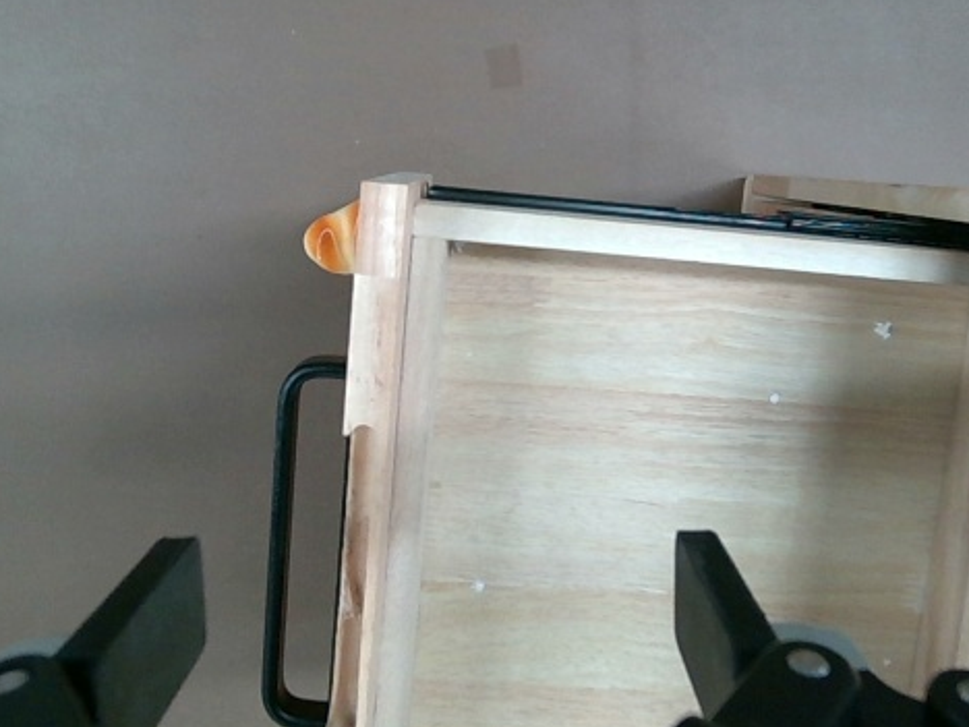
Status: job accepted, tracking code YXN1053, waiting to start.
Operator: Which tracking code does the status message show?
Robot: The tracking code is YXN1053.
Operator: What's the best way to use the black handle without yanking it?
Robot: Grip its middle, pull gently.
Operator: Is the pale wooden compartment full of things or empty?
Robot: It is empty apart from a few small white specks.
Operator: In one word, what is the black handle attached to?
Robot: Drawer
Operator: fingertips to the drawer at (694, 450) under 17 inches? True or false?
Robot: True
Operator: In this wrist-cam shot, is the handle at (284, 551) on the left or the right side of the fingers? Tell me briefly.
Robot: Left, as far as I can tell.
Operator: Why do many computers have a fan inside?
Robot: The fan moves air to keep the parts from overheating.
Operator: up or down in the picture so the gripper points at the handle at (284, 551)
Answer in a sentence.
Robot: It has to go down to point at the handle at (284, 551).
